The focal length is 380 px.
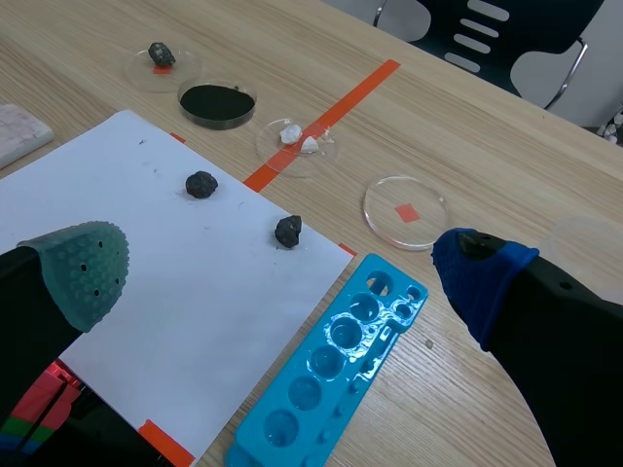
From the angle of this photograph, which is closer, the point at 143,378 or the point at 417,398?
the point at 143,378

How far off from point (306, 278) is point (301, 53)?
34.8 centimetres

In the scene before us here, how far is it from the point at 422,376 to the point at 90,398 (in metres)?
0.248

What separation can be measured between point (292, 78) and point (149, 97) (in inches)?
6.99

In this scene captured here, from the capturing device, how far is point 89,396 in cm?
26.5

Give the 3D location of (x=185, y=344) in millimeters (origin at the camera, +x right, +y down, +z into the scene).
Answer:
(-101, 87, 289)

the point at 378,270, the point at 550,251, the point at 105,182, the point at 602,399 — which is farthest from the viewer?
the point at 550,251

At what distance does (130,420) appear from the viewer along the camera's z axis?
0.256 meters

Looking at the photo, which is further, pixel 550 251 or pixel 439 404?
pixel 550 251

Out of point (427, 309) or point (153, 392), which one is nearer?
point (153, 392)

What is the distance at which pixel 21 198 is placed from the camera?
33.7cm

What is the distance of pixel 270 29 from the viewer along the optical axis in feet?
1.812

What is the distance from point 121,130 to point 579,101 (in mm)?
1838

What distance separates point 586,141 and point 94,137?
2.004 ft

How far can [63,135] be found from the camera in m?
0.385

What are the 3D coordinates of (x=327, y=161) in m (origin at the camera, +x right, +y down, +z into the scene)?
(0.011, -0.076, 0.419)

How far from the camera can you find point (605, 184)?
0.470 meters

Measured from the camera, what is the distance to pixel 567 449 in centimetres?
7.4

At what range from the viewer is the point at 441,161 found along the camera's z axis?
0.447 meters

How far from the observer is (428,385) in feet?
0.981

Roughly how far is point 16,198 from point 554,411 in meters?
0.416

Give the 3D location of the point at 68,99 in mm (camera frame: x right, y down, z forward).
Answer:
(-275, -146, 415)

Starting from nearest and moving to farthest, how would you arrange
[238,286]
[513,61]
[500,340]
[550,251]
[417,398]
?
[500,340]
[417,398]
[238,286]
[550,251]
[513,61]
